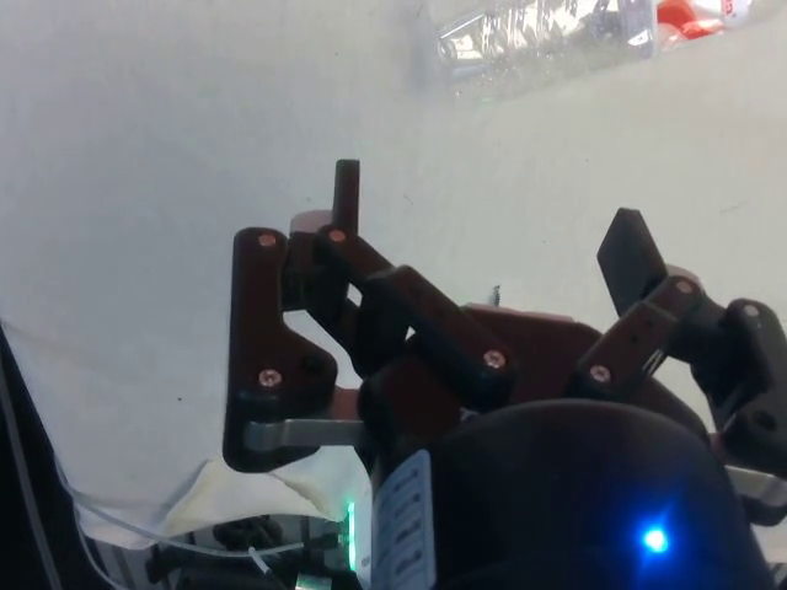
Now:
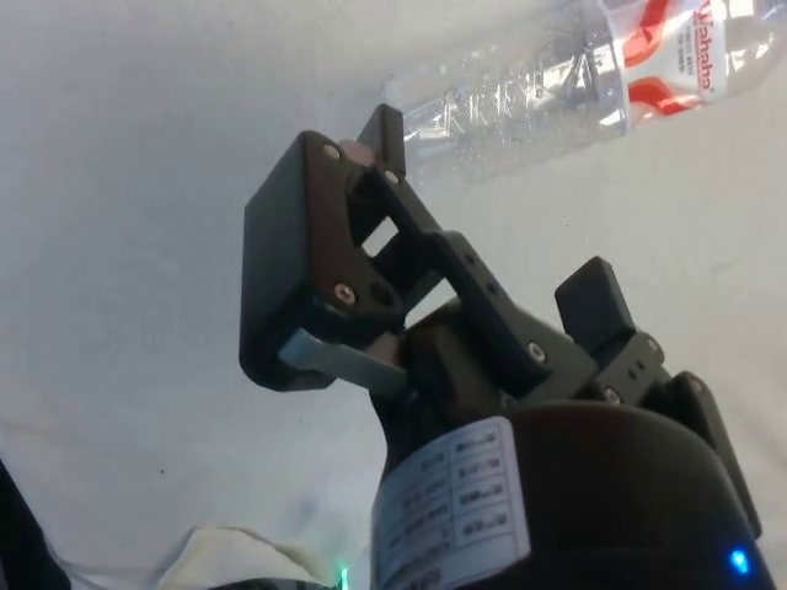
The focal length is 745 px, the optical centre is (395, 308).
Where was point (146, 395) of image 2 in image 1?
[171, 317]
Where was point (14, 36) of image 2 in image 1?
out of view
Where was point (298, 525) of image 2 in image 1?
[307, 460]
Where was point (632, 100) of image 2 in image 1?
[660, 21]
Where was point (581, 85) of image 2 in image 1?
[612, 8]
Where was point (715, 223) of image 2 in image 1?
[725, 164]
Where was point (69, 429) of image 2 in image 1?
[93, 350]
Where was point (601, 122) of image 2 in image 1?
[630, 41]
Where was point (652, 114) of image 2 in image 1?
[677, 37]
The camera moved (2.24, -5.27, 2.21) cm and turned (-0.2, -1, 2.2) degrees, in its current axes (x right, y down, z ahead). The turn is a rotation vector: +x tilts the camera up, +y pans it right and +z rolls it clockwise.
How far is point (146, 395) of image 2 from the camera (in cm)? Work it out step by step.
Same point in image 1: (171, 317)
Lens distortion: small
Without the rotation = (171, 317) rotated by (0.2, 1, -2.2) degrees = (186, 323)
Disparity in y = 323 - 395 = -72 px
Pixels from centre = 323 - 308 = 15 px
Depth = (focal length * move down - pixels from centre * move ahead) / disparity = (745 * (-5.27) - 15 * 2.21) / (-72) = (-3926.15 - 33.15) / (-72) = -3959.3 / (-72) = 55.0 cm
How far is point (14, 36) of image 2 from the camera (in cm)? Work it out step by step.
Same point in image 1: out of view, so can't triangulate
Estimated depth ≈ 36.7 cm
